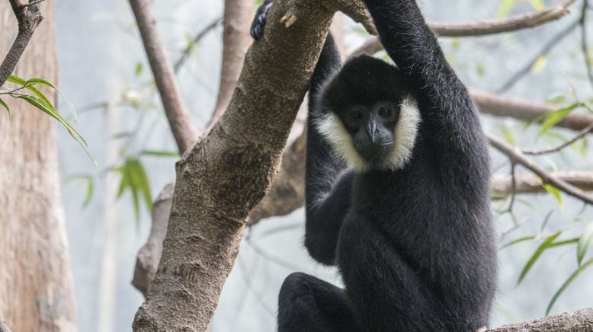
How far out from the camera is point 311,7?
497 cm

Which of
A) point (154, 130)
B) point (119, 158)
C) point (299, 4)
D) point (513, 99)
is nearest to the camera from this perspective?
point (299, 4)

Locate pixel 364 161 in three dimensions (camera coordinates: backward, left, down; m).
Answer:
(-6.65, -0.36, -0.03)

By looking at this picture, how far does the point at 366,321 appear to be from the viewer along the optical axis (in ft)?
20.5

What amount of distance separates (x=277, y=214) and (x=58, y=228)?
206cm

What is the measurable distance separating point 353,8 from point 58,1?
53.5 ft

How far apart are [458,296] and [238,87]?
1.64 metres

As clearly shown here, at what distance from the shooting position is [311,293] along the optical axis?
6926mm

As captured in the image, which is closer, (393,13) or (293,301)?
(393,13)

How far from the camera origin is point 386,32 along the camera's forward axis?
5.64m

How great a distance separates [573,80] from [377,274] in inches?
792

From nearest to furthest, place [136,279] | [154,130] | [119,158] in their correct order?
[136,279] → [119,158] → [154,130]

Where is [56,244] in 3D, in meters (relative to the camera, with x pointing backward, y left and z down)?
(-8.32, 1.58, 0.52)

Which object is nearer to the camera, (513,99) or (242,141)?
(242,141)

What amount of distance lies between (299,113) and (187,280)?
4572 mm

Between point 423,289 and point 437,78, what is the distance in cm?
106

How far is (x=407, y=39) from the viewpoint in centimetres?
569

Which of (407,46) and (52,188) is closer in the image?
(407,46)

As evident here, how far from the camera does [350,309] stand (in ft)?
22.7

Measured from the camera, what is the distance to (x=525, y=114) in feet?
41.0

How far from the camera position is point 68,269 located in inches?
332

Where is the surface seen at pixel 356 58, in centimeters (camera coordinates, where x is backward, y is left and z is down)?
(-659, -31, -56)

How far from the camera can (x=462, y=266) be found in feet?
20.6
